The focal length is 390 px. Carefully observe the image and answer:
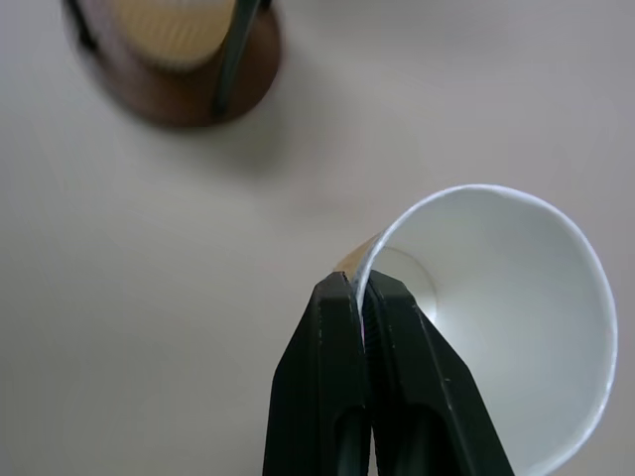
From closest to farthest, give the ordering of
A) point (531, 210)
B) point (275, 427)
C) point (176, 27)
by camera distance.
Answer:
1. point (275, 427)
2. point (531, 210)
3. point (176, 27)

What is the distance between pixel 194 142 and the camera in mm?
210

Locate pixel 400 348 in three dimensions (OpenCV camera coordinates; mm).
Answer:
(15, 18, 65)

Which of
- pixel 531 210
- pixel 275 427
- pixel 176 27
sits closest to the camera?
pixel 275 427

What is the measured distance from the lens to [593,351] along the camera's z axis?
86 millimetres

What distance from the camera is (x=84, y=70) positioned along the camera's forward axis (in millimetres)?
191

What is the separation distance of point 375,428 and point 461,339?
8.6 centimetres

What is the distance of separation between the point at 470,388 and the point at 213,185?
179mm

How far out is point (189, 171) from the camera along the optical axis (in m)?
0.210

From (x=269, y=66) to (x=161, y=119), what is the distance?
0.067 metres

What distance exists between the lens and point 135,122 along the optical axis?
201mm

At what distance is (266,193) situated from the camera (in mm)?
223

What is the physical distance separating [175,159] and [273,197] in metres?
0.057

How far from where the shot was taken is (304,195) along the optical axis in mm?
230

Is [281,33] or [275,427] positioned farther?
[281,33]

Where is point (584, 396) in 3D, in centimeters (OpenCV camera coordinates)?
(6.0, 3.5, 8.5)

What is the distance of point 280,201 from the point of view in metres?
0.225

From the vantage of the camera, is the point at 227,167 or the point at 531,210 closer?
the point at 531,210

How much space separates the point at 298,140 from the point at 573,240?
6.66 inches

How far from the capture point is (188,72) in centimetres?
20.3

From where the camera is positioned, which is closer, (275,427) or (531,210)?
(275,427)

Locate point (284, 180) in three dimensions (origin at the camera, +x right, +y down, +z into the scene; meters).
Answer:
(-0.016, -0.033, 0.226)

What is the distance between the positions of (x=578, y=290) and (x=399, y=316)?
0.155ft
